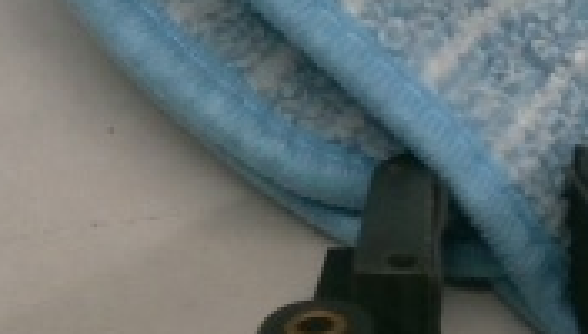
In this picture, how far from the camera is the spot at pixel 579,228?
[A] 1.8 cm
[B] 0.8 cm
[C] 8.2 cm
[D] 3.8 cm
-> C
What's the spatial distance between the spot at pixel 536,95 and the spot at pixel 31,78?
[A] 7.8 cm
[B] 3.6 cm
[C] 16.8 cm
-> A
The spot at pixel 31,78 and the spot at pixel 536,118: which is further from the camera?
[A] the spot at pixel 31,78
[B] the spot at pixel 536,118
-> A
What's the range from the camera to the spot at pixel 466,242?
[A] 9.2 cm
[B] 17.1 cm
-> A
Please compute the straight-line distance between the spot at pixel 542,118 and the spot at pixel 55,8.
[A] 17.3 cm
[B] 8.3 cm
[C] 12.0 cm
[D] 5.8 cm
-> B
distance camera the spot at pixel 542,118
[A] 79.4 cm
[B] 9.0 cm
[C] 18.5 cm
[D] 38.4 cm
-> B
